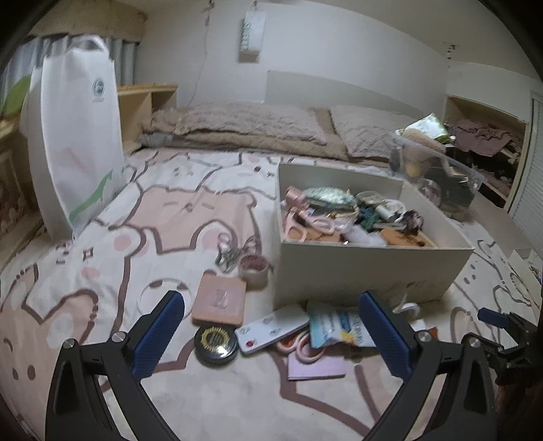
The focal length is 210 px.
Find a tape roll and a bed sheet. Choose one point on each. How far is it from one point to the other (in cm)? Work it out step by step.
Tape roll: pixel (251, 267), depth ≈ 29.3 cm
Bed sheet: pixel (123, 268), depth ≈ 26.7 cm
Offset in the image plane ≈ 20.6 cm
Depth offset = 29.3 − 26.7 = 2.6 cm
Straight-line distance = √(offset in the image plane² + depth offset²) = √(20.6² + 2.6²) = 20.8 cm
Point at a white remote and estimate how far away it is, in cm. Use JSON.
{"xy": [263, 332], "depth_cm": 21.5}
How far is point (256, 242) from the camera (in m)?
0.375
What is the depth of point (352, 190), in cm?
42.9
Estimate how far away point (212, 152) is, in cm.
74.3
